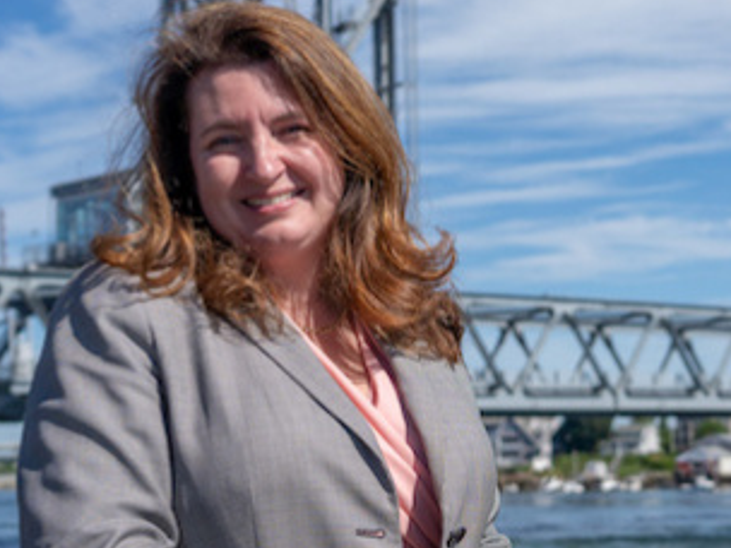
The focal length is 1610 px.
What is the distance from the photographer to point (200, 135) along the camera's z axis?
2051 millimetres

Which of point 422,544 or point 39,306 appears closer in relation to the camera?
point 422,544

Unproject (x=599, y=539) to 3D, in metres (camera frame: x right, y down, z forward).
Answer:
(6.15, 6.97, 42.12)

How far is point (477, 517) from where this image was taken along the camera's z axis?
6.61ft

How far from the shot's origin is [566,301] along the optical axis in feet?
127

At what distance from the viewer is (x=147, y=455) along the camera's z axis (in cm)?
179

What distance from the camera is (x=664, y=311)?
41.8m

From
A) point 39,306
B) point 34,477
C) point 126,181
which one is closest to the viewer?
point 34,477

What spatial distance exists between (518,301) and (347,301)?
118ft

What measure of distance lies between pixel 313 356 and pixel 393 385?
0.17 meters

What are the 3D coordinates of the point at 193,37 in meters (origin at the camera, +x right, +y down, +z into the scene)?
(-0.22, -0.31, 2.08)

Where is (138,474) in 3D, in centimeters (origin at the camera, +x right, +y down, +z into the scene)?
(-24, 22, 178)

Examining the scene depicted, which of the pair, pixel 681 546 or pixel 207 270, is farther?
pixel 681 546

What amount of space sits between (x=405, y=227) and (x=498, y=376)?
35.5m

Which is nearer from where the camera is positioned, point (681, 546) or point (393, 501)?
point (393, 501)

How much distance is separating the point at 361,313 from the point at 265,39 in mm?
372

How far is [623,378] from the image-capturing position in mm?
40629

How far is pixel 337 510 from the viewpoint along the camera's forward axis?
1819mm

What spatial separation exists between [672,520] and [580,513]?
13312mm

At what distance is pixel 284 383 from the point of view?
187 centimetres

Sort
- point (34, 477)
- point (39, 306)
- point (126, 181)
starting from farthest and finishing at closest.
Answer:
1. point (39, 306)
2. point (126, 181)
3. point (34, 477)

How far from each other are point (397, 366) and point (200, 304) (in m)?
0.28

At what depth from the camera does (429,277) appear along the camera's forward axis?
7.17ft
